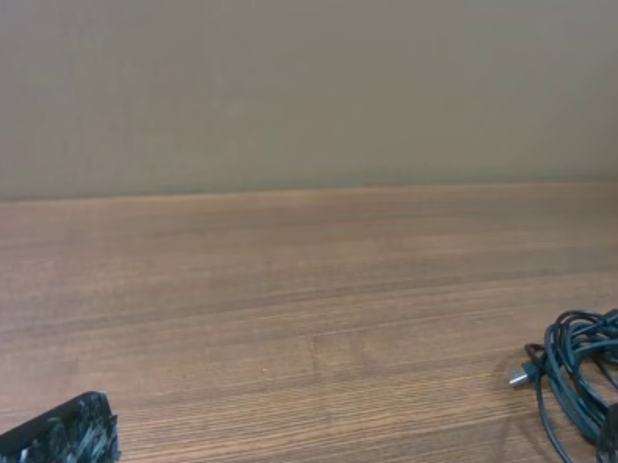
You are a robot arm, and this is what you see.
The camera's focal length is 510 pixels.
The extra depth of the point at <304, 180> over the point at <246, 246> is 13.8 cm.
distance from the point at <548, 83> to the point at <141, 10> is roughly 48.5 cm
The z-distance from the camera to the point at <548, 147> is 67.2 cm.
The distance between the lens and the point at <548, 83> is 62.8 cm.
